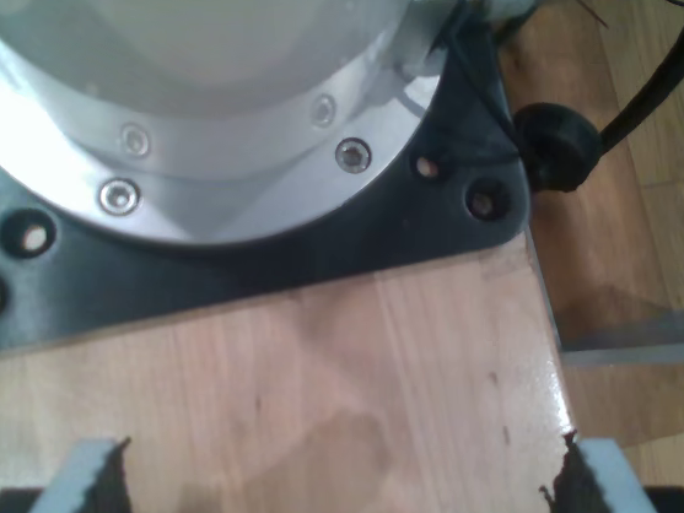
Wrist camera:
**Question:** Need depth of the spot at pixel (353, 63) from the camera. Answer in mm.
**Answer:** 100

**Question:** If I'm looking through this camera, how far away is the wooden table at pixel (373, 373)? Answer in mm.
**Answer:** 188

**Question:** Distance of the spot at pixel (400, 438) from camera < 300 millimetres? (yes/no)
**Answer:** yes

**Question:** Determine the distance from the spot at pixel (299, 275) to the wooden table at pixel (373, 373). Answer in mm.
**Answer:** 37

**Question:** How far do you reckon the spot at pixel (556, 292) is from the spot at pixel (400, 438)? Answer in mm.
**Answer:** 814

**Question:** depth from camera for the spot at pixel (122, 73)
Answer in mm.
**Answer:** 88

